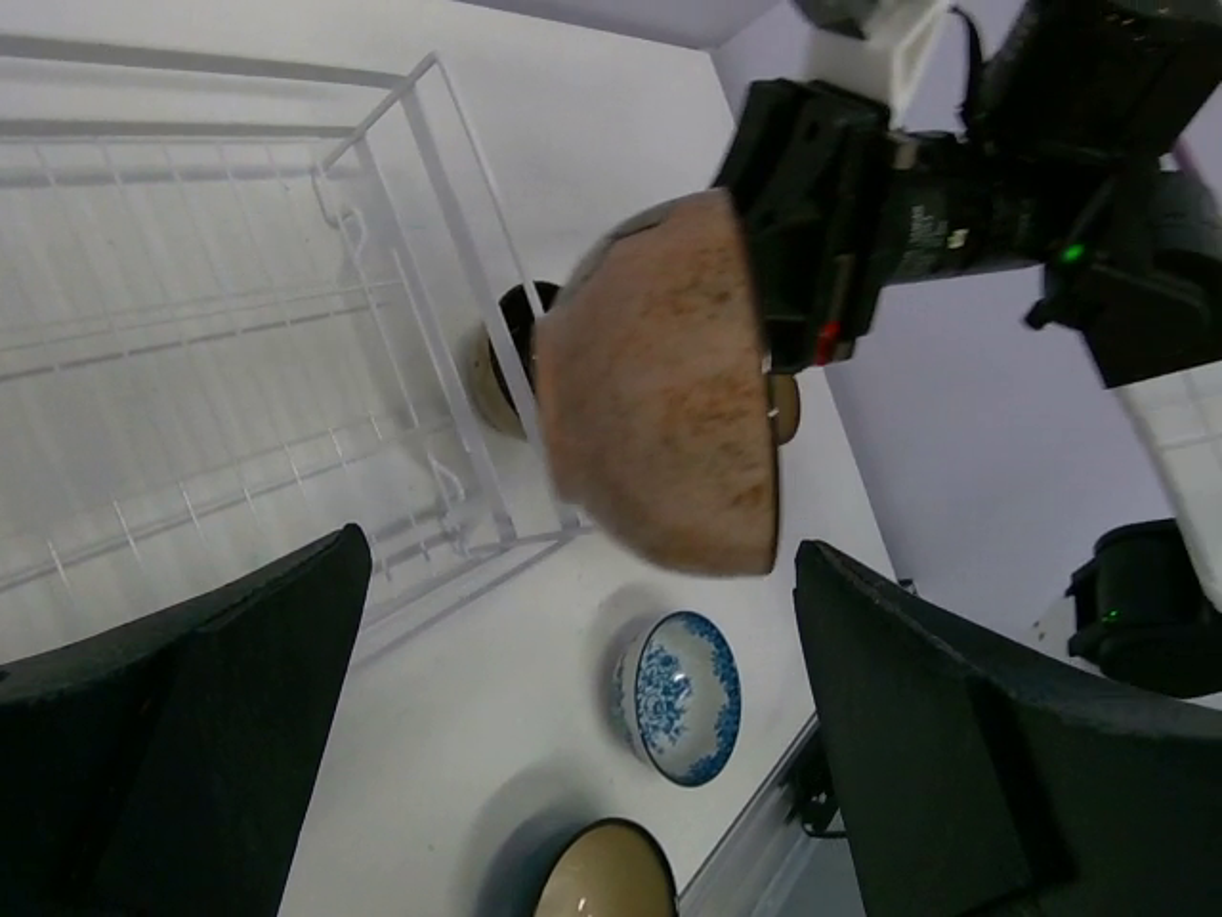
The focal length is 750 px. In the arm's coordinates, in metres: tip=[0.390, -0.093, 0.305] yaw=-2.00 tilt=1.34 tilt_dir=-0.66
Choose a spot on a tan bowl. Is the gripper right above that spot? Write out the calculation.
Tan bowl: pixel (652, 383)
Going straight down, the gripper lands at: (158, 655)
Error right in the image ≈ 0.036 m
Error up in the image ≈ 0.055 m
Image right, in the arm's axes = (cos(yaw), sin(yaw)) = (cos(-2.00), sin(-2.00)) = (-0.416, -0.909)
Image up, in the arm's axes = (-sin(yaw), cos(yaw)) = (0.909, -0.416)
Move = error right · image right + error up · image up = 0.036 · (-0.416, -0.909) + 0.055 · (0.909, -0.416) = (0.035, -0.056) m
New position = tip + move = (0.390, -0.093) + (0.035, -0.056) = (0.425, -0.149) m
Length of the move = √(0.035² + (-0.056)²) = 0.066 m
Lined up (within 0.02 m)? 0.066 ≥ 0.02, so no
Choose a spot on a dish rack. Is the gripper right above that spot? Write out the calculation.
Dish rack: pixel (260, 256)
Going straight down, the gripper lands at: (158, 655)
Error right in the image ≈ 0.005 m
Error up in the image ≈ 0.220 m
Image right, in the arm's axes = (cos(yaw), sin(yaw)) = (cos(-2.00), sin(-2.00)) = (-0.416, -0.909)
Image up, in the arm's axes = (-sin(yaw), cos(yaw)) = (0.909, -0.416)
Move = error right · image right + error up · image up = 0.005 · (-0.416, -0.909) + 0.220 · (0.909, -0.416) = (0.198, -0.096) m
New position = tip + move = (0.390, -0.093) + (0.198, -0.096) = (0.588, -0.189) m
Length of the move = √(0.198² + (-0.096)²) = 0.220 m
Lined up (within 0.02 m)? 0.220 ≥ 0.02, so no
